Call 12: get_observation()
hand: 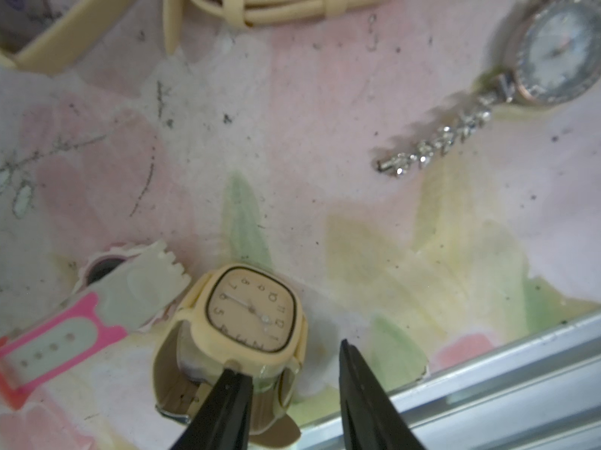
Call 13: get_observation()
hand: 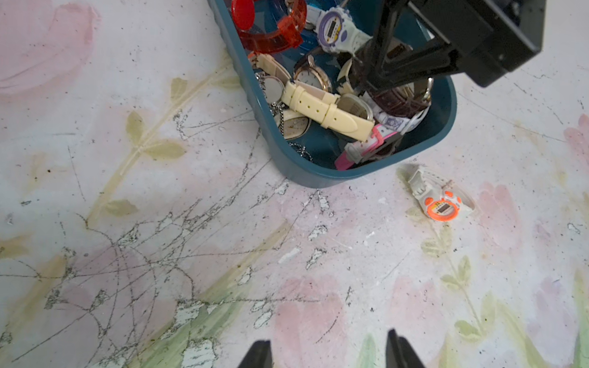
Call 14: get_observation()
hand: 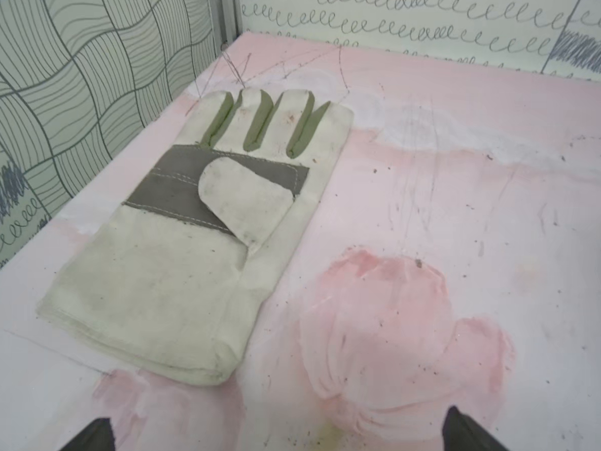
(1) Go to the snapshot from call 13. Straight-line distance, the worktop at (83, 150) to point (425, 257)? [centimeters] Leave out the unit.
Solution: 28.2
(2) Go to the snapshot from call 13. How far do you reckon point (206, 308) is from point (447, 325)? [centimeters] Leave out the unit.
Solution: 19.8
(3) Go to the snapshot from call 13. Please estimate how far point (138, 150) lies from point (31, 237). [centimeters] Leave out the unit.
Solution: 8.1
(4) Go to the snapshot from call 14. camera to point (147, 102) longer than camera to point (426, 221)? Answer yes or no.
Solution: Yes
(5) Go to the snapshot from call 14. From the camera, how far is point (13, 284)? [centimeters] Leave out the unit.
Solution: 20.1
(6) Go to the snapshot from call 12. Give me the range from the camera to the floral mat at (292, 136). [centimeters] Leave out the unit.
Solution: 8.5
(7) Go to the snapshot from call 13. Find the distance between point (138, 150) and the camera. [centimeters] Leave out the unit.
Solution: 25.0
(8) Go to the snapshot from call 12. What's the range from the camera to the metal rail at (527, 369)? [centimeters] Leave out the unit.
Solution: 10.4
